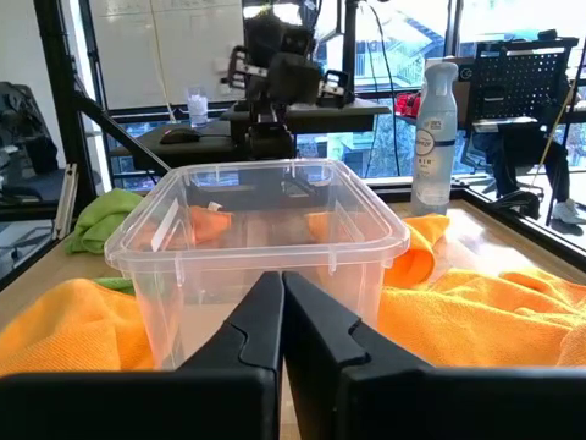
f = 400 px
the orange cloth at (x=78, y=331) depth = 0.290 m
the orange cloth at (x=78, y=331) side relative to gripper (left/right) = left
Wrist-cam up/down from the gripper axis toward the orange cloth at (x=78, y=331) = down
